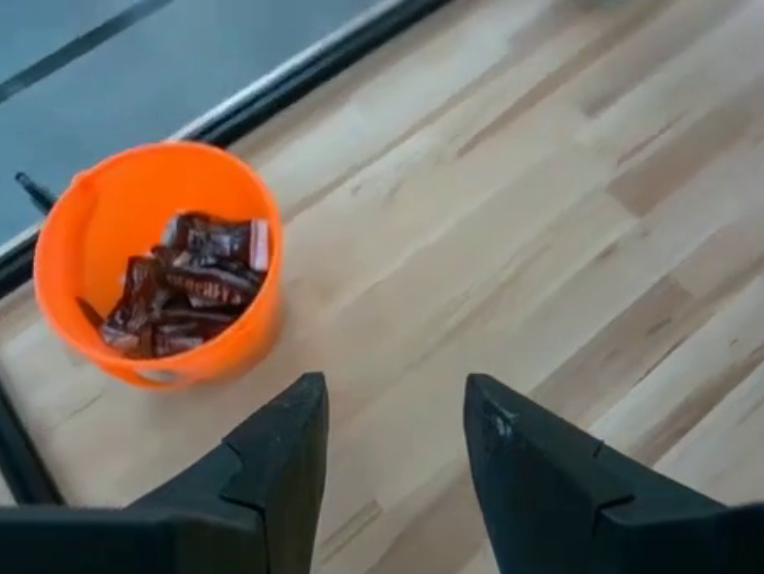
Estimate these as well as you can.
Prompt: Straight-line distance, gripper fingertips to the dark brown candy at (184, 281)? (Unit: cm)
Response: 27.0

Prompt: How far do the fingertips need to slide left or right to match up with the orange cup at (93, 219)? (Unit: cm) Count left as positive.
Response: 18.1

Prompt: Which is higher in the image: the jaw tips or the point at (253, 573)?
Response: the jaw tips

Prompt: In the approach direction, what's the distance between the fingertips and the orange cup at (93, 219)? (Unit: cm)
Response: 25.8

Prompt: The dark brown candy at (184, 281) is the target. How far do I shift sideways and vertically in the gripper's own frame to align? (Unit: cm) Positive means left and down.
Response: [11.9, 4.9]

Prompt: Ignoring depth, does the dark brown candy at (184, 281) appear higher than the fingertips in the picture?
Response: yes

